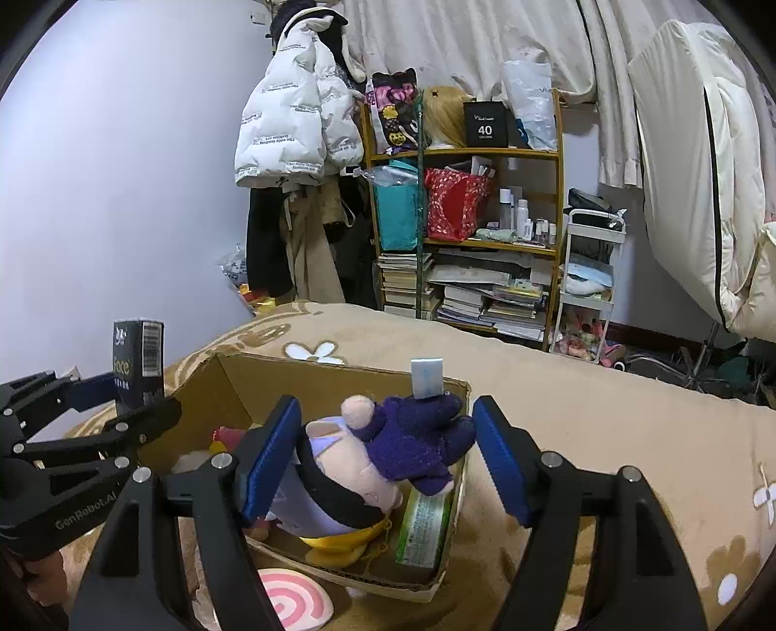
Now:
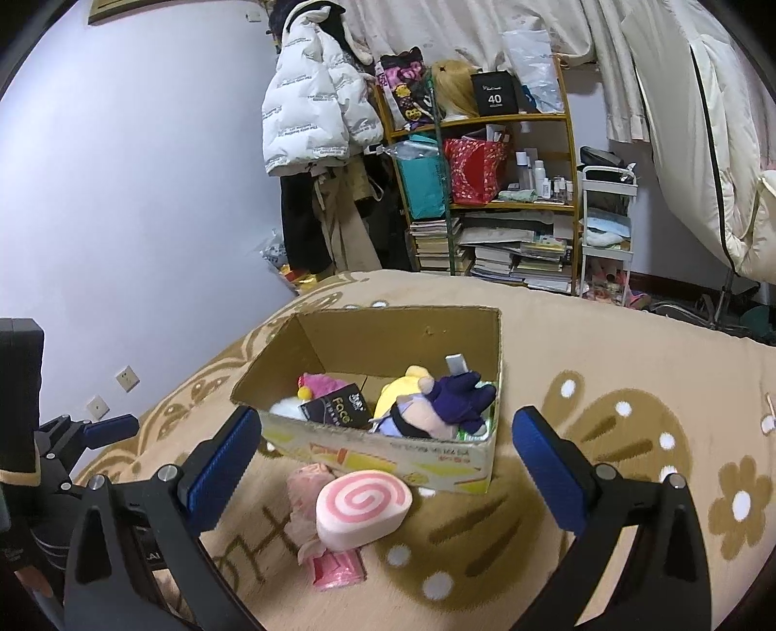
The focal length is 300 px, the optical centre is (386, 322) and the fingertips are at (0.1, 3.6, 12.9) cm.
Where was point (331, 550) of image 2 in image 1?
out of view
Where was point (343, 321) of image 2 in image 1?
[272, 370]
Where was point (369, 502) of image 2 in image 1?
[279, 609]
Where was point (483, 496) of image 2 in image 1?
[426, 605]
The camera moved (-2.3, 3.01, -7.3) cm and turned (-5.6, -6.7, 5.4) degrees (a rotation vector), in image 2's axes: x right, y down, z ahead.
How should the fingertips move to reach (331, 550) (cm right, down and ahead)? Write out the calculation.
Same point in image 1: out of view, so can't triangulate
Depth by eye ≈ 19.9 cm
Right of the camera ≈ -4.7 cm
Down from the camera ≈ 19.6 cm
Offset = (right, down, depth) - fingertips = (-4.7, 19.6, 19.9) - (0.1, 3.6, 12.9) = (-4.8, 16.0, 7.0) cm
Would closing now pinch that exact spot? no
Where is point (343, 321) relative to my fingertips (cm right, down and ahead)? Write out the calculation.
Same point in image 1: (272, 370)
Lens distortion: too large to triangulate
Depth by eye ≈ 34.2 cm
Right of the camera = (x - centre x) · depth / focal length = (343 - 386) · 34.2 / 300 = -4.9 cm
Down from the camera = (y - centre y) · depth / focal length = (321 - 322) · 34.2 / 300 = -0.1 cm
Offset = (right, down, depth) - fingertips = (-4.9, -0.1, 34.2) - (0.1, 3.6, 12.9) = (-5.0, -3.7, 21.3) cm
Would closing now pinch that exact spot? no
